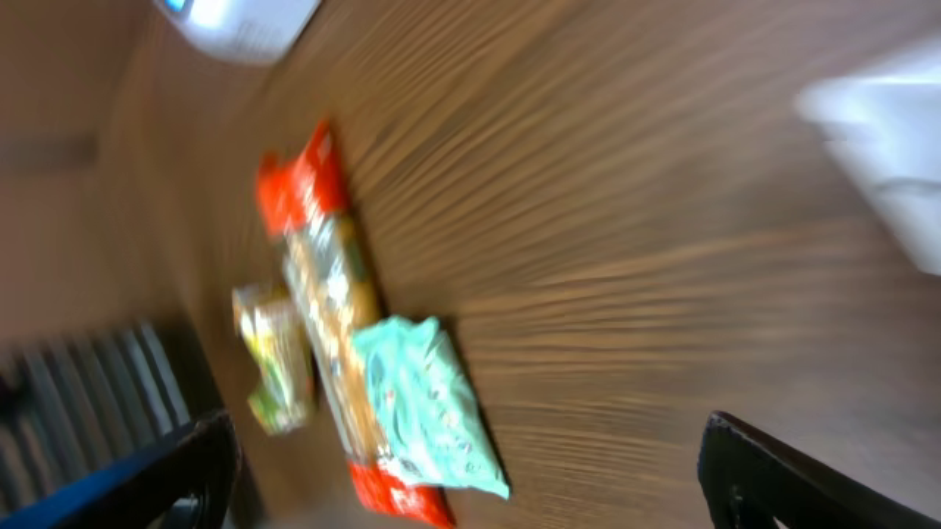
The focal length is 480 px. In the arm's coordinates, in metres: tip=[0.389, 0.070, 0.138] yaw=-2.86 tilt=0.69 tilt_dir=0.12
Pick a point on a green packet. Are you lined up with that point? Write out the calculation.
Green packet: at (419, 391)
Going straight down, the gripper lands at: (687, 258)
Gap right in the image ≈ -0.142 m
Gap up in the image ≈ -0.115 m
Image right, in the arm's axes = (cos(yaw), sin(yaw)) = (cos(-2.86), sin(-2.86)) = (-0.961, -0.278)
Image up, in the arm's axes = (-sin(yaw), cos(yaw)) = (0.278, -0.961)
Move = gap right * image right + gap up * image up = -0.142 * (-0.961, -0.278) + (-0.115) * (0.278, -0.961) = (0.104, 0.150) m
Goal = tip + move = (0.389, 0.070) + (0.104, 0.150) = (0.493, 0.220) m
Length of the move = sqrt(0.104^2 + 0.150^2) = 0.183 m
Lined up (within 0.02 m)? 0.183 >= 0.02, so no
